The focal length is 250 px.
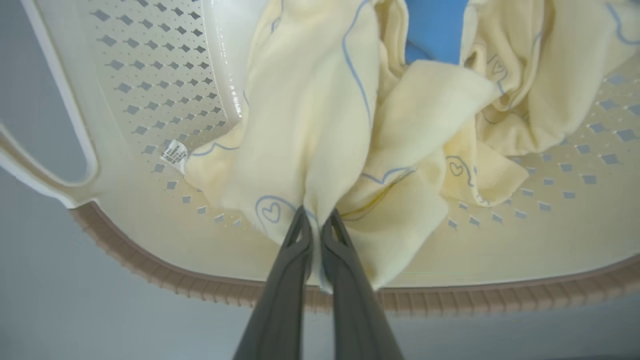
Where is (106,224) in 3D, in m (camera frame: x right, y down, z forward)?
(-0.120, 0.027, 0.132)

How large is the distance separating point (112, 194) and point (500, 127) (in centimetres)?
26.0

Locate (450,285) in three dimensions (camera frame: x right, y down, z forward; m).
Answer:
(0.063, 0.054, 0.119)

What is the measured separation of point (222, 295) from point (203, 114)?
162 mm

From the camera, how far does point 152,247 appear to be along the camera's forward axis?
14.2 centimetres

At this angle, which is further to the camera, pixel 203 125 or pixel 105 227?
pixel 203 125

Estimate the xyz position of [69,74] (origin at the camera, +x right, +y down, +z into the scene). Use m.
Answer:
(-0.146, -0.058, 0.132)

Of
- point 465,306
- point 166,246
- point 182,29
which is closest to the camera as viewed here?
point 465,306

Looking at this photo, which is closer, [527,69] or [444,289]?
[444,289]

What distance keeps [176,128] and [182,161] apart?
29 mm

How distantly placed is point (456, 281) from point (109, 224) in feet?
0.615

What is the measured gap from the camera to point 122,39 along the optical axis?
0.502 ft

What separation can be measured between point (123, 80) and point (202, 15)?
0.322 ft

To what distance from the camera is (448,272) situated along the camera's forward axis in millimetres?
125

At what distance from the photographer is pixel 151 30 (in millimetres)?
170

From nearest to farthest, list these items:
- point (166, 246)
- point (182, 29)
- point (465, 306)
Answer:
1. point (465, 306)
2. point (166, 246)
3. point (182, 29)

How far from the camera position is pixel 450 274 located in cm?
12.4

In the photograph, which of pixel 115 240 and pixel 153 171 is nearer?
pixel 115 240

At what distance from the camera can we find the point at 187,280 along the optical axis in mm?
135

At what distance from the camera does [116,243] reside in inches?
5.13

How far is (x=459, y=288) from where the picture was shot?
11.7cm

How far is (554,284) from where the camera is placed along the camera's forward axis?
10.7 cm

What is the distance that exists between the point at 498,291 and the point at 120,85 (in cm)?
24.7
